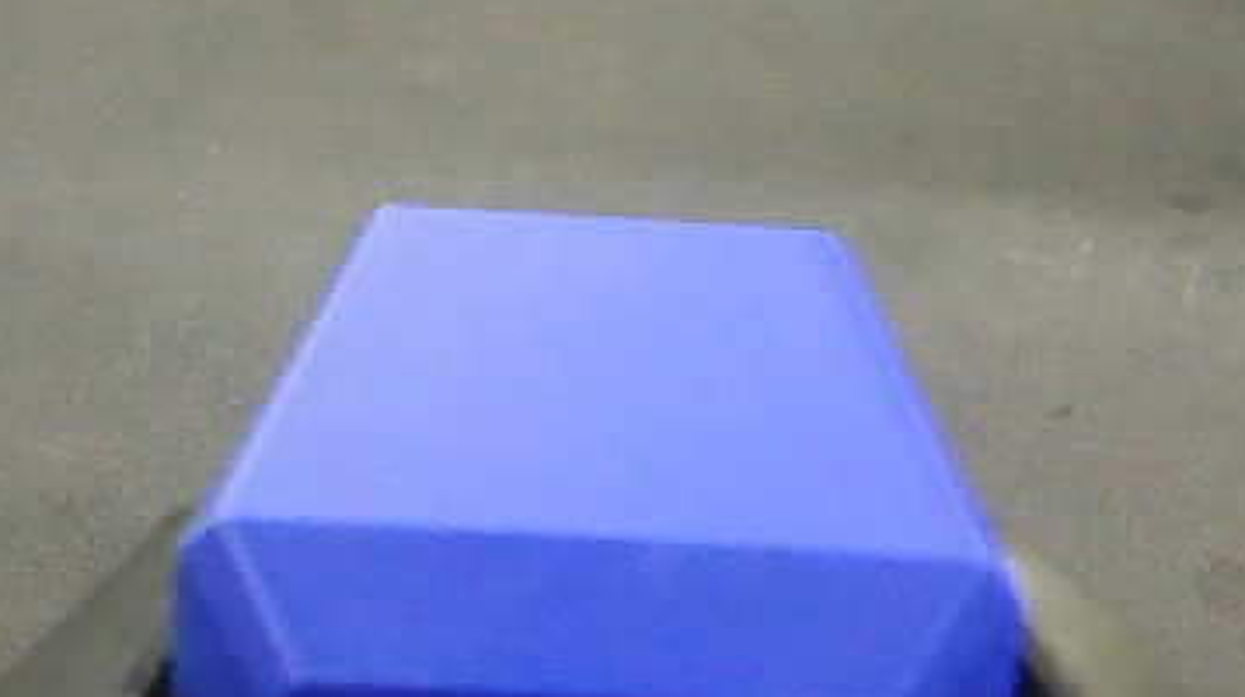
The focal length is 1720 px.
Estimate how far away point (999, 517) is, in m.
0.502
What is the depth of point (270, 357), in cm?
56.4
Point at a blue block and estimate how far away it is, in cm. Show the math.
Pixel: (591, 569)
Edge pixels: (174, 659), (1021, 636)
Span in pixels = sqrt((1021 - 174)^2 + (659 - 636)^2) = 847 px
Real span: about 4.6 cm
Depth = focal length * real span / span in pixels = 1720 * 4.6 / 847 = 9.3 cm
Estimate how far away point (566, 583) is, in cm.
9.0
